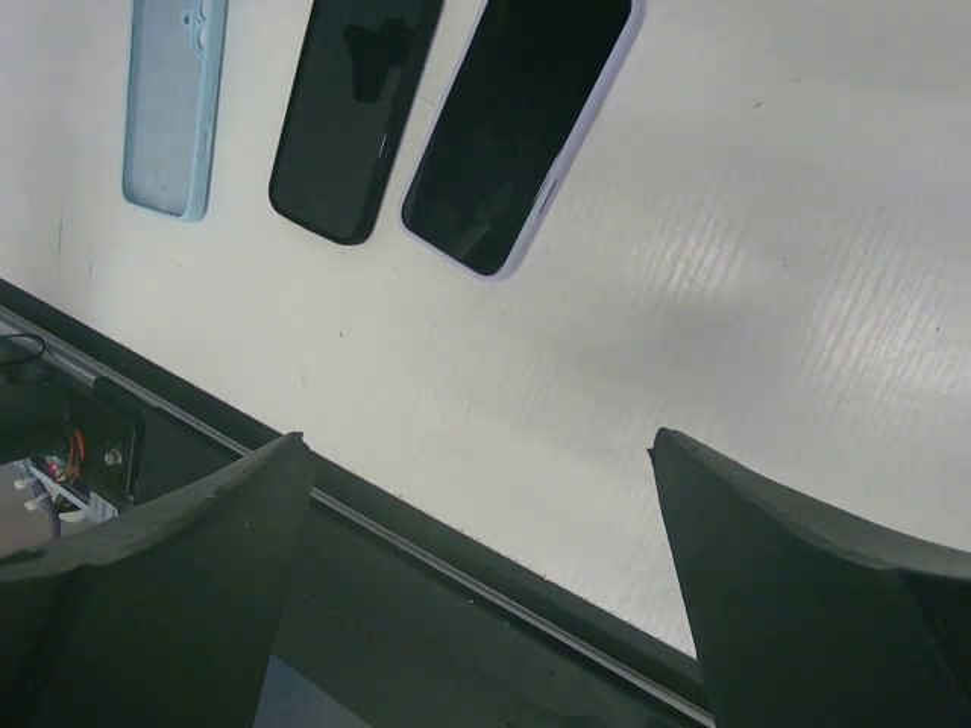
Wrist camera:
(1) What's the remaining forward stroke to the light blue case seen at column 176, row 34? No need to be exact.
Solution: around 13 inches
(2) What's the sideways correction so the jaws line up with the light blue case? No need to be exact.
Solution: left 8 inches
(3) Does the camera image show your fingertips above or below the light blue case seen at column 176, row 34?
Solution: below
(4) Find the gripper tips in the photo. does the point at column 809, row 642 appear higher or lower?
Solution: lower
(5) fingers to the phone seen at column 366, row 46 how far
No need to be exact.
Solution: around 10 inches
